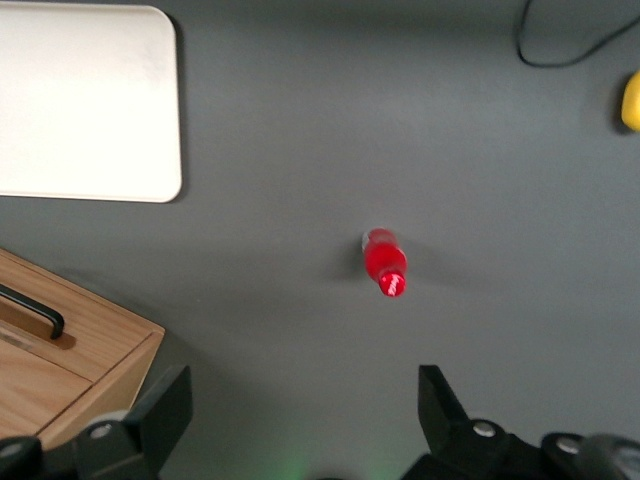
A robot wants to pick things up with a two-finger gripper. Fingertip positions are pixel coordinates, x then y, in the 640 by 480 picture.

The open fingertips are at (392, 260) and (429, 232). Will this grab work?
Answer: No

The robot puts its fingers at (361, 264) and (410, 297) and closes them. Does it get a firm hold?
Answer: Yes

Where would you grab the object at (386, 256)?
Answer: [[367, 280], [411, 263]]

